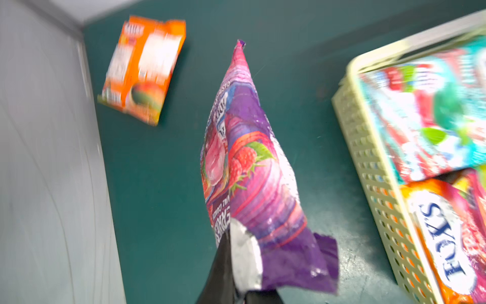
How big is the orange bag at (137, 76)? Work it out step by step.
True span ≈ 17.0 cm
Endpoints: (126, 113), (156, 20)
Span in pixels = √((156 - 126)² + (113 - 20)²) = 98 px
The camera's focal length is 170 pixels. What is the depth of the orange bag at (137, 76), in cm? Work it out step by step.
Distance from the camera = focal length · true span / span in pixels = 170 · 17.0 / 98 = 29.5 cm
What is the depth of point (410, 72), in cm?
19.5
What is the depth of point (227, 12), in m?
0.313
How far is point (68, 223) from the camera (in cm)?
27.1
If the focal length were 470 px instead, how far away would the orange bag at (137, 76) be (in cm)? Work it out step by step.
Distance from the camera = focal length · true span / span in pixels = 470 · 17.0 / 98 = 81.5 cm
